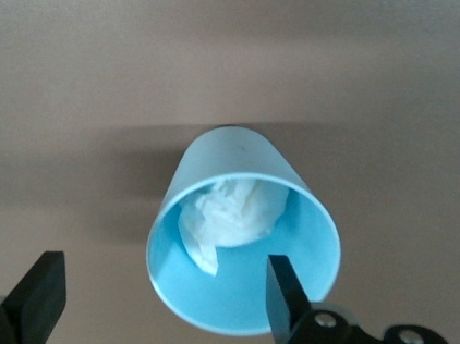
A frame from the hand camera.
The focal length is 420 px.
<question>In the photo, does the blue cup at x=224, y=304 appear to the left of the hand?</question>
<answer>No.</answer>
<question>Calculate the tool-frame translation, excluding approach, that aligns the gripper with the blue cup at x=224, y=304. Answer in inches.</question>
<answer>1.0 in right; 0.9 in down.</answer>
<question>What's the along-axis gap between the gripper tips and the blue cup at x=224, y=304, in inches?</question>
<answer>1.1 in forward.</answer>
